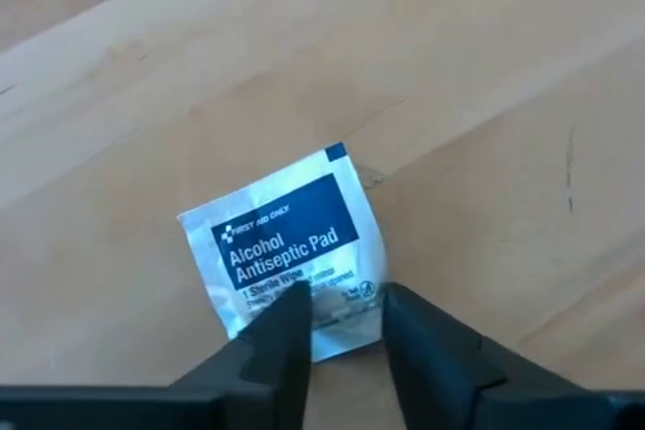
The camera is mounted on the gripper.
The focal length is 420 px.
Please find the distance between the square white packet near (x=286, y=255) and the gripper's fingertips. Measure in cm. 2.2 cm
